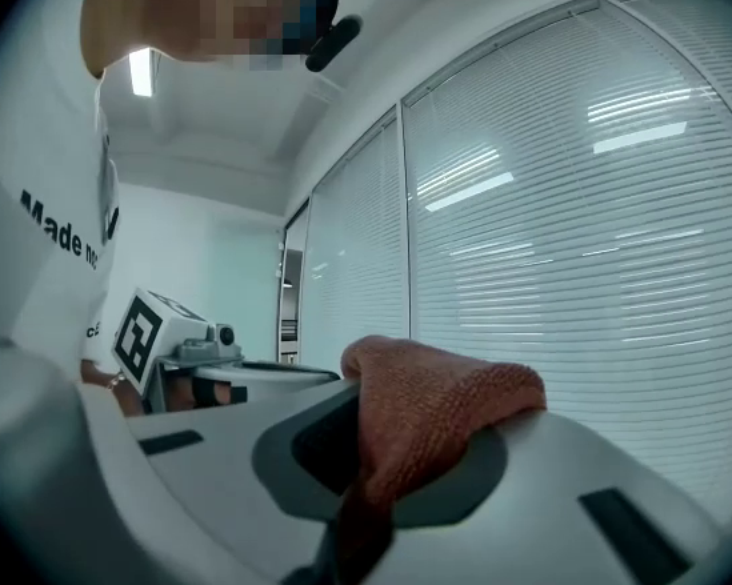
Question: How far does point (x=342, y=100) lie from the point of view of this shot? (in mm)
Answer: 1329 millimetres.

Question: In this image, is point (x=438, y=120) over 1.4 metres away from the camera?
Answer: No.

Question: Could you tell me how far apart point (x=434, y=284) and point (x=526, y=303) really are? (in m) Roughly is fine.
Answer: 0.28 metres.

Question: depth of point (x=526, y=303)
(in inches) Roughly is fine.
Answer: 15 inches.

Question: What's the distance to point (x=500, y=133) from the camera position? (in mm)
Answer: 406 millimetres.

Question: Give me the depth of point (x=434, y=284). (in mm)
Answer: 601 millimetres.

